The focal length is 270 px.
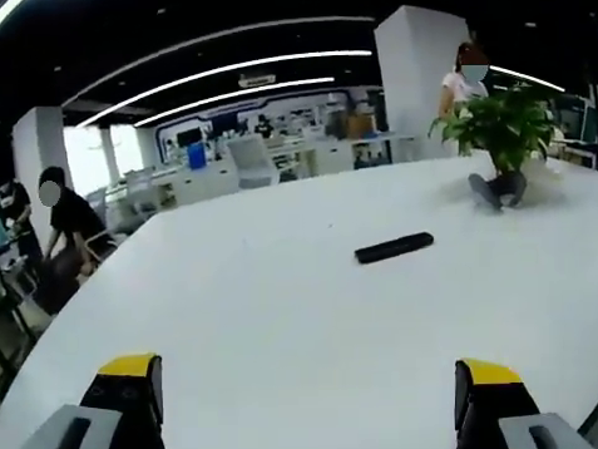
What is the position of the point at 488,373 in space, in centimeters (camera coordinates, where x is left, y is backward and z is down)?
(-7.0, -6.8, 5.5)

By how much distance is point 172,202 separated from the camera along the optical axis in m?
2.627

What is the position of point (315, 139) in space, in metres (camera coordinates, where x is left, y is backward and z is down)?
(-0.191, -3.080, -1.021)

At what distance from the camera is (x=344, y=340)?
27.9cm

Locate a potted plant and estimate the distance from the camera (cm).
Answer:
(499,132), 50.3 cm

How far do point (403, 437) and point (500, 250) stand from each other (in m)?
0.365

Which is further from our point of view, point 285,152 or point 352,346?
point 285,152

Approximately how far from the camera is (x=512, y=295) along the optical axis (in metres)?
0.261

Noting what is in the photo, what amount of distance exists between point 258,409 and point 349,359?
108 mm

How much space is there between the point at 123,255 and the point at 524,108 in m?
1.205

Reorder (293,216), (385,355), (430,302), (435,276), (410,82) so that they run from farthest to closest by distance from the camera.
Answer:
(410,82) → (293,216) → (435,276) → (430,302) → (385,355)

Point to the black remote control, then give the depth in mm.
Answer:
[394,247], 436 mm

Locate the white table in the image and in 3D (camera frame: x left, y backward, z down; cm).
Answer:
[273,320], at (3.4, -33.5, 12.7)

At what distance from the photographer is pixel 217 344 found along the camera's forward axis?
30.4 centimetres

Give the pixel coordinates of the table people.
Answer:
(67, 220)

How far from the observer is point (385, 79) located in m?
3.183

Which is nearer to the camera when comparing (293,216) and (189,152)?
(293,216)

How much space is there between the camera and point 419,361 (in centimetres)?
22.3

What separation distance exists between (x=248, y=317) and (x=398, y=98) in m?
3.464

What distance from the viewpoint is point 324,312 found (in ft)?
1.090

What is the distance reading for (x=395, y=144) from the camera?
311.8cm
